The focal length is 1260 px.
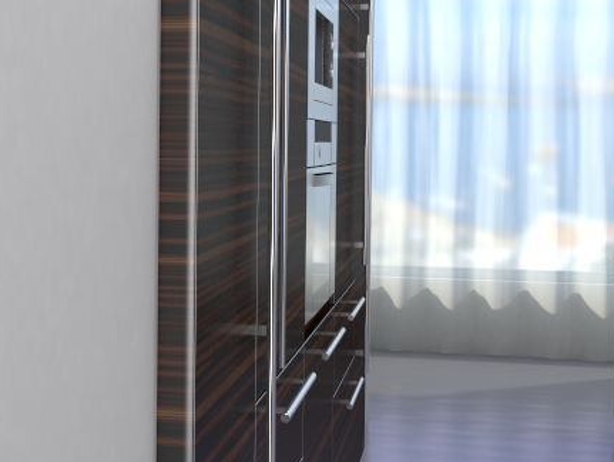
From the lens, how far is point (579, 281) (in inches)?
341

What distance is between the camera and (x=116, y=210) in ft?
5.63

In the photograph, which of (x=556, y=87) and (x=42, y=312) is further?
(x=556, y=87)

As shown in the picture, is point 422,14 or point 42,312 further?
point 422,14

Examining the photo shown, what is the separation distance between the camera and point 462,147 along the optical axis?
8.64 meters

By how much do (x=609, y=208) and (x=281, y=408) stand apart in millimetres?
6101

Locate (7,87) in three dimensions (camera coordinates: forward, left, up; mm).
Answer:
(1282, 309, 148)

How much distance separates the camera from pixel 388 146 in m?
8.74

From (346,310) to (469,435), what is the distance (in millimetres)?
2013

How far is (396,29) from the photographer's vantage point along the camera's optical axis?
866 centimetres

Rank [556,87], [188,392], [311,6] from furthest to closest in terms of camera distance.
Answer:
[556,87] → [311,6] → [188,392]

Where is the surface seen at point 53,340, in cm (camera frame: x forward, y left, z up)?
(146, 30, -13)

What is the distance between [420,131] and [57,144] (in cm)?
734

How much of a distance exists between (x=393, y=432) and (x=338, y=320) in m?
2.22

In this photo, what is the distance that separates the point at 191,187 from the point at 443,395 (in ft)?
18.3

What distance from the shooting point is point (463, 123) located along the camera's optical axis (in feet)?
28.3

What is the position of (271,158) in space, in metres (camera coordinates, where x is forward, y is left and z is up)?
(2.47, 0.07, 0.14)

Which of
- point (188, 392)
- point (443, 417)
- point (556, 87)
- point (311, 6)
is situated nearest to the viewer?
point (188, 392)

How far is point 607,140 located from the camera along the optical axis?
28.0 feet

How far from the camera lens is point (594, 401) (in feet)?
24.1

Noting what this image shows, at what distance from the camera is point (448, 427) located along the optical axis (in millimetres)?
6554

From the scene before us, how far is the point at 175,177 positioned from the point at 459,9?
6.87 m

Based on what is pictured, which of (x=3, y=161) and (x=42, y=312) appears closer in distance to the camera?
(x=3, y=161)
